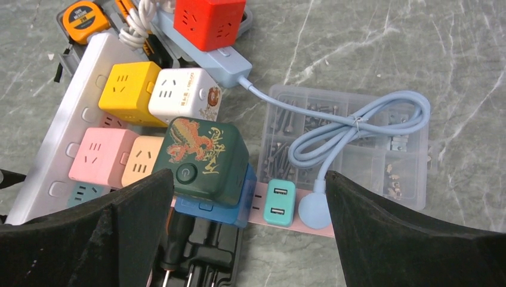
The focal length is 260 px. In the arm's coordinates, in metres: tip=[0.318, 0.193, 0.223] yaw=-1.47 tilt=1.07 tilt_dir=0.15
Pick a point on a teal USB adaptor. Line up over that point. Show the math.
Teal USB adaptor: at (281, 191)
Going straight down, the gripper lands at: (268, 186)
Offset right in the image ≈ 0.019 m
Offset up in the image ≈ -0.008 m
Image right, in the arm's axes = (cos(yaw), sin(yaw)) = (cos(-1.47), sin(-1.47)) = (0.101, -0.995)
Image up, in the arm's axes = (-sin(yaw), cos(yaw)) = (0.995, 0.101)
Move = offset right * image right + offset up * image up = 0.019 * (0.101, -0.995) + (-0.008) * (0.995, 0.101) = (-0.006, -0.020) m
Goal = tip + move = (0.318, 0.193) + (-0.006, -0.020) = (0.312, 0.173) m
Distance to move = sqrt((-0.006)^2 + (-0.020)^2) = 0.021 m
Lined up to begin with (within 0.02 m)? 0.021 >= 0.02, so no
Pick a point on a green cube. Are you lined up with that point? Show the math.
Green cube: at (204, 153)
Going straight down, the gripper lands at: (268, 186)
Offset right in the image ≈ -0.036 m
Offset up in the image ≈ 0.018 m
Image right, in the arm's axes = (cos(yaw), sin(yaw)) = (cos(-1.47), sin(-1.47)) = (0.101, -0.995)
Image up, in the arm's axes = (-sin(yaw), cos(yaw)) = (0.995, 0.101)
Move = offset right * image right + offset up * image up = -0.036 * (0.101, -0.995) + 0.018 * (0.995, 0.101) = (0.014, 0.038) m
Goal = tip + move = (0.318, 0.193) + (0.014, 0.038) = (0.332, 0.231) m
Distance to move = sqrt(0.014^2 + 0.038^2) = 0.040 m
Lined up (within 0.02 m)? 0.040 >= 0.02, so no
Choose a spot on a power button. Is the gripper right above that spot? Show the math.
Power button: at (187, 170)
Going straight down, the gripper lands at: (268, 186)
Offset right in the image ≈ -0.049 m
Offset up in the image ≈ 0.006 m
Image right, in the arm's axes = (cos(yaw), sin(yaw)) = (cos(-1.47), sin(-1.47)) = (0.101, -0.995)
Image up, in the arm's axes = (-sin(yaw), cos(yaw)) = (0.995, 0.101)
Move = offset right * image right + offset up * image up = -0.049 * (0.101, -0.995) + 0.006 * (0.995, 0.101) = (0.001, 0.049) m
Goal = tip + move = (0.318, 0.193) + (0.001, 0.049) = (0.319, 0.242) m
Distance to move = sqrt(0.001^2 + 0.049^2) = 0.049 m
Lined up (within 0.02 m)? 0.049 >= 0.02, so no
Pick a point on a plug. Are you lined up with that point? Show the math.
Plug: at (187, 91)
Going straight down, the gripper lands at: (268, 186)
Offset right in the image ≈ -0.077 m
Offset up in the image ≈ 0.093 m
Image right, in the arm's axes = (cos(yaw), sin(yaw)) = (cos(-1.47), sin(-1.47)) = (0.101, -0.995)
Image up, in the arm's axes = (-sin(yaw), cos(yaw)) = (0.995, 0.101)
Move = offset right * image right + offset up * image up = -0.077 * (0.101, -0.995) + 0.093 * (0.995, 0.101) = (0.085, 0.086) m
Goal = tip + move = (0.318, 0.193) + (0.085, 0.086) = (0.403, 0.279) m
Distance to move = sqrt(0.085^2 + 0.086^2) = 0.121 m
Lined up (within 0.02 m)? 0.121 >= 0.02, so no
